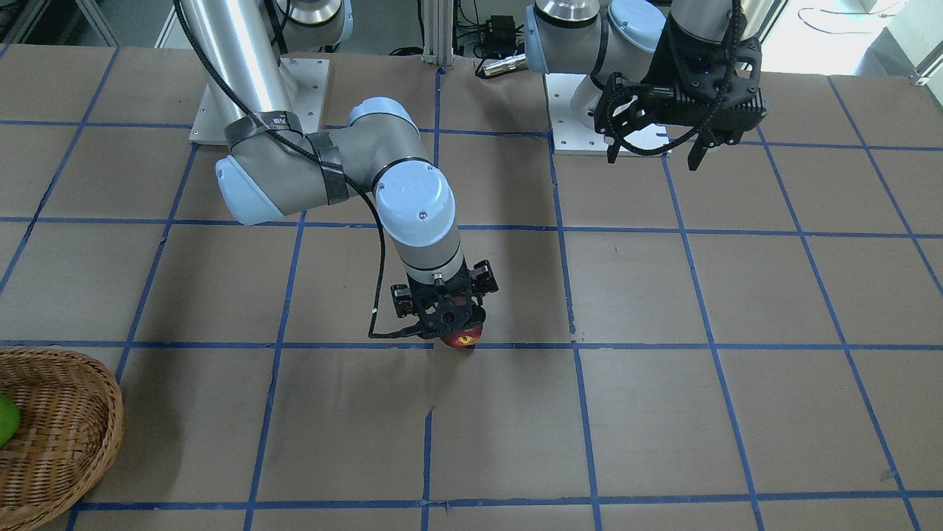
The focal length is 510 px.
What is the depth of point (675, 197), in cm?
103.7
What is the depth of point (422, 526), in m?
0.719
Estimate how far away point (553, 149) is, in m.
1.081
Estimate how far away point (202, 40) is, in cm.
52.7
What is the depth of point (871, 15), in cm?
264.4
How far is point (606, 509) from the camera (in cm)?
74.1
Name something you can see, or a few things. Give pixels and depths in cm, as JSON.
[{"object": "green apple", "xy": [10, 416], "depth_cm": 71.7}, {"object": "aluminium frame post", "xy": [438, 15], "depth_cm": 109.0}]
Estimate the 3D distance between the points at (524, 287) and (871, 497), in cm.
61.0
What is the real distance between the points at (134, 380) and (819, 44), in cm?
315.4
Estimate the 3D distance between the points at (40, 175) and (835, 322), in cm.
150.0
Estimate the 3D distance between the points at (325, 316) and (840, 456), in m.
0.849
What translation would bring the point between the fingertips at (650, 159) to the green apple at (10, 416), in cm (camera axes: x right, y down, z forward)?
-84.9, 33.1, 13.0
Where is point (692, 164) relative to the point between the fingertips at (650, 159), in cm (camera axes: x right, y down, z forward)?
4.3, 0.8, -1.5
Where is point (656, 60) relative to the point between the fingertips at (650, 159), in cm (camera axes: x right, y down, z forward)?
-3.3, -6.7, -11.3
